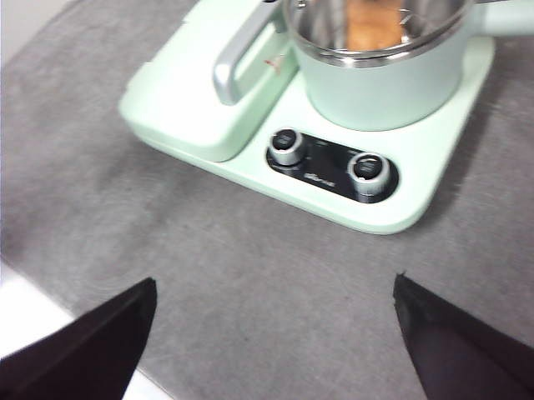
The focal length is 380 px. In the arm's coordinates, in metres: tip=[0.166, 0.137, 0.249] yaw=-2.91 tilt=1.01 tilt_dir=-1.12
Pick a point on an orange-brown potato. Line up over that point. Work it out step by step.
Orange-brown potato: pixel (373, 25)
Going straight down, the gripper lands at: (366, 390)
Offset right in the image ≈ 0.058 m
Offset up in the image ≈ 0.255 m
Image right, in the arm's axes = (cos(yaw), sin(yaw)) = (cos(-2.91), sin(-2.91)) = (-0.973, -0.230)
Image up, in the arm's axes = (-sin(yaw), cos(yaw)) = (0.230, -0.973)
Move = offset right × image right + offset up × image up = 0.058 × (-0.973, -0.230) + 0.255 × (0.230, -0.973) = (0.002, -0.261) m
New position = tip + move = (0.166, 0.137) + (0.002, -0.261) = (0.168, -0.124) m
Distance to move = √(0.002² + (-0.261)²) = 0.261 m
Lined up already (within 0.02 m)? 0.261 ≥ 0.02, so no
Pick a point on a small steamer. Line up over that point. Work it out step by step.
Small steamer: pixel (384, 87)
Going straight down, the gripper lands at: (366, 390)
Offset right in the image ≈ 0.058 m
Offset up in the image ≈ 0.210 m
Image right, in the arm's axes = (cos(yaw), sin(yaw)) = (cos(-2.91), sin(-2.91)) = (-0.973, -0.230)
Image up, in the arm's axes = (-sin(yaw), cos(yaw)) = (0.230, -0.973)
Move = offset right × image right + offset up × image up = 0.058 × (-0.973, -0.230) + 0.210 × (0.230, -0.973) = (-0.008, -0.218) m
New position = tip + move = (0.166, 0.137) + (-0.008, -0.218) = (0.158, -0.081) m
Distance to move = √((-0.008)² + (-0.218)²) = 0.218 m
Lined up already (within 0.02 m)? 0.218 ≥ 0.02, so no
